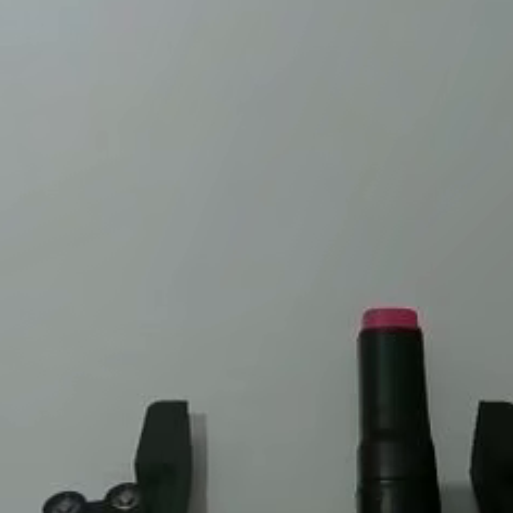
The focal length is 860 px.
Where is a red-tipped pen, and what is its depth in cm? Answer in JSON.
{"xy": [390, 429], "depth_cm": 15.9}
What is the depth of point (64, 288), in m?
0.192
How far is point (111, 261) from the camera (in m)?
0.195
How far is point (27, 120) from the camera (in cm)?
21.3
